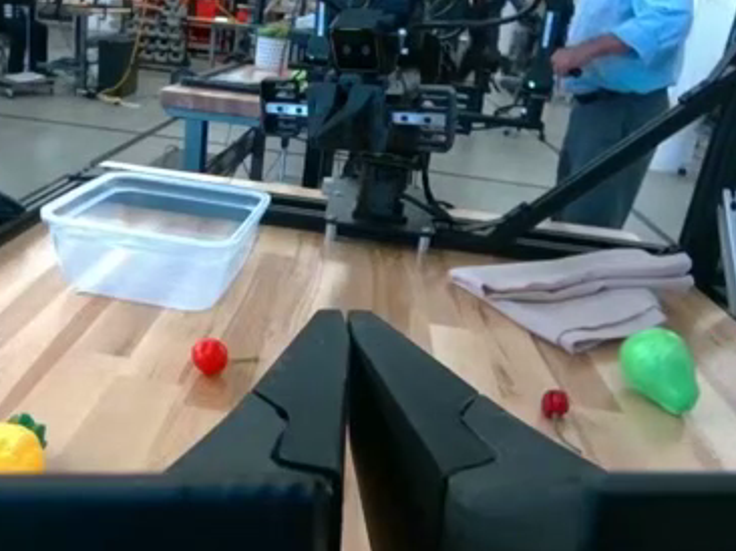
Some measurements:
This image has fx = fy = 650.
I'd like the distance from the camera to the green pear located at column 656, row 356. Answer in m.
0.475 m

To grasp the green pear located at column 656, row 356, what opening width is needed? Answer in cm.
4.5 cm

